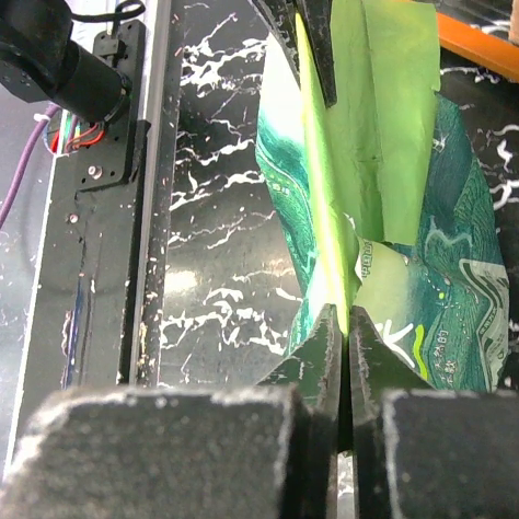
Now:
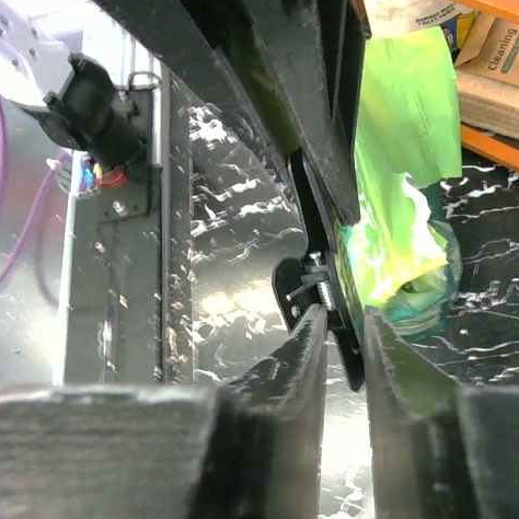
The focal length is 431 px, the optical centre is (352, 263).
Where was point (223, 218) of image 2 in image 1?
[207, 190]
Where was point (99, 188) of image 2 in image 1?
[79, 150]
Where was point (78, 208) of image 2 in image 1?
[58, 173]
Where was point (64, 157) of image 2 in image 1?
[53, 112]
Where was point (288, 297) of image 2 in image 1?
moved
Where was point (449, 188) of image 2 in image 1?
[509, 158]
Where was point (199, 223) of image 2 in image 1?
[181, 196]
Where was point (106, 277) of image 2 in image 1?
[79, 257]
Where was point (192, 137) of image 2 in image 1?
[182, 84]
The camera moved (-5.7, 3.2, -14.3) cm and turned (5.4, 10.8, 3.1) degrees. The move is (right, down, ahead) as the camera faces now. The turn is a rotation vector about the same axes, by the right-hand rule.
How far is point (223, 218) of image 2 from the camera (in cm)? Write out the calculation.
Match in image 1: (207, 190)
Lens distortion: small
With the camera's turn undone = (207, 190) rotated by (-5.4, -10.8, -3.1) degrees = (108, 238)
Parallax in x = 108 - 223 = -115 px
Pixels from centre = 108 - 352 = -244 px
Depth = (focal length * move right - pixels from centre * move ahead) / parallax = (431 * (-5.7) - (-244) * (-14.3)) / (-115) = (-2456.7 - 3489.2) / (-115) = -5945.9 / (-115) = 51.7 cm
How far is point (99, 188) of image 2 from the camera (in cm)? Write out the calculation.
Match in image 1: (79, 150)
Lens distortion: small
With the camera's turn undone = (79, 150) rotated by (-5.4, -10.8, -3.1) degrees = (-50, 198)
Parallax in x = -50 - 99 = -149 px
Pixels from centre = -50 - 352 = -402 px
Depth = (focal length * move right - pixels from centre * move ahead) / parallax = (431 * (-5.7) - (-402) * (-14.3)) / (-149) = (-2456.7 - 5748.6) / (-149) = -8205.3 / (-149) = 55.1 cm
